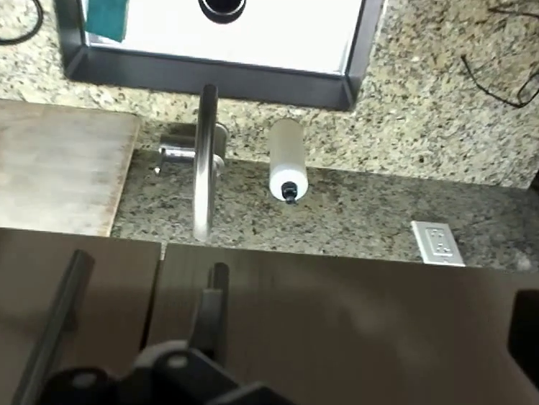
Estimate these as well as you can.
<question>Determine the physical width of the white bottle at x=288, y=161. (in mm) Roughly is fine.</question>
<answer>60 millimeters</answer>
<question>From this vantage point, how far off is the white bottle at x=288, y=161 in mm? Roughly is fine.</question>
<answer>870 millimeters</answer>
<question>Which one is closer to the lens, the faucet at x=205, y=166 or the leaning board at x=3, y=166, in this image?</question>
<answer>the faucet</answer>
